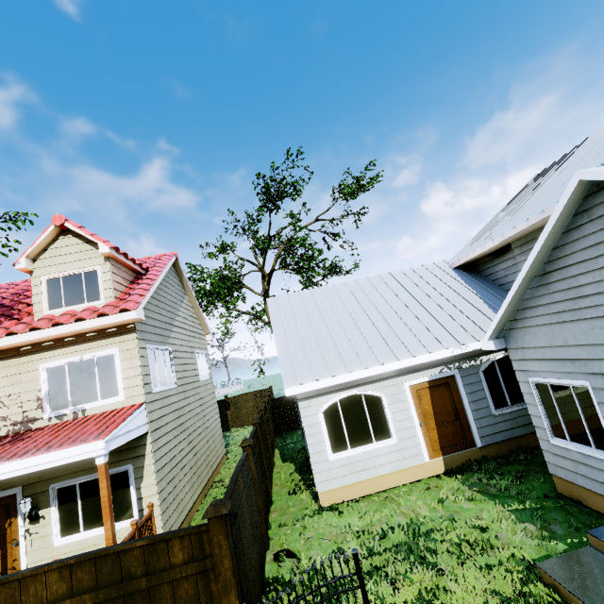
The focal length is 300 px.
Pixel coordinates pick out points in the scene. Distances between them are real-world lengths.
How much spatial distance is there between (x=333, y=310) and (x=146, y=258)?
8.14m

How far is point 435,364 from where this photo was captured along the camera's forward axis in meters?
9.07

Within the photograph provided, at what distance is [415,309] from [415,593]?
7.41 meters

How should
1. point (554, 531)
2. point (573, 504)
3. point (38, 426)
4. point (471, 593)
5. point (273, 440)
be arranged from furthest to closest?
point (273, 440), point (38, 426), point (573, 504), point (554, 531), point (471, 593)

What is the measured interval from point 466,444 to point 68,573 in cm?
919

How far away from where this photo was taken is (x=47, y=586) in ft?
12.7

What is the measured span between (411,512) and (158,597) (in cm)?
549

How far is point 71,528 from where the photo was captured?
24.3 ft

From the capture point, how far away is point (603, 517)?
18.0 feet

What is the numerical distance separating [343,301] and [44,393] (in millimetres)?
9244

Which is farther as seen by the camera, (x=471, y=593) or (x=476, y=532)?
(x=476, y=532)

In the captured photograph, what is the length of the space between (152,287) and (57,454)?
16.3 feet

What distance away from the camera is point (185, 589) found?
3.95m

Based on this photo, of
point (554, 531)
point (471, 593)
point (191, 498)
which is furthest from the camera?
point (191, 498)

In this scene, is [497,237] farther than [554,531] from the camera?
Yes

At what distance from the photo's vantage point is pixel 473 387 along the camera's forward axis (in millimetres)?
9016

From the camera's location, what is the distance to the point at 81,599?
3830 millimetres

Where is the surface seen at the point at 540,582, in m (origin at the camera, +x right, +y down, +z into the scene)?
(3.67, 4.32, 4.65)

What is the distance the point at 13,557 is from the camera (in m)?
7.19

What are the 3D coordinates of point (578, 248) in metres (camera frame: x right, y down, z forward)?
(4.60, -0.89, 5.02)

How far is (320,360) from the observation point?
892 cm

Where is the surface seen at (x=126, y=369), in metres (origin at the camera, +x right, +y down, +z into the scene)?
(-4.72, 1.82, 8.14)

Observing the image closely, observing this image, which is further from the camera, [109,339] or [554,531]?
[109,339]
